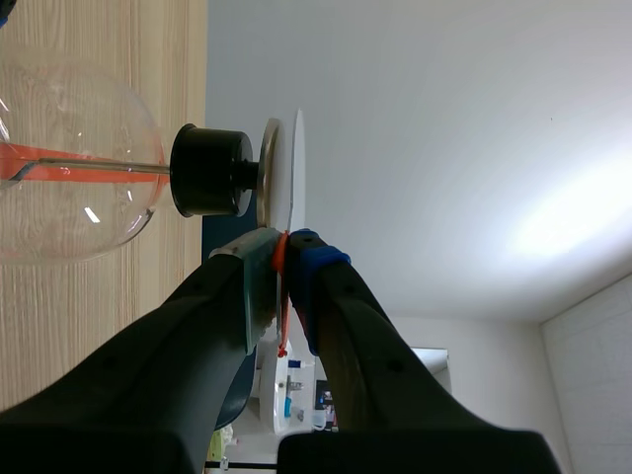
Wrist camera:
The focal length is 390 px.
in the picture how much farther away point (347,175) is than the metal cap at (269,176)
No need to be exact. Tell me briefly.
Looks like 1.37 meters.
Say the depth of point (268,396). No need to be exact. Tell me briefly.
2.31 meters from the camera.
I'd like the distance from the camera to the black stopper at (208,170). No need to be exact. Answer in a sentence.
I'd say 0.15 meters.
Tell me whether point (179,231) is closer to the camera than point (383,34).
yes
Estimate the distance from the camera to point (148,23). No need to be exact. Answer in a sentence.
Its depth is about 0.35 meters.
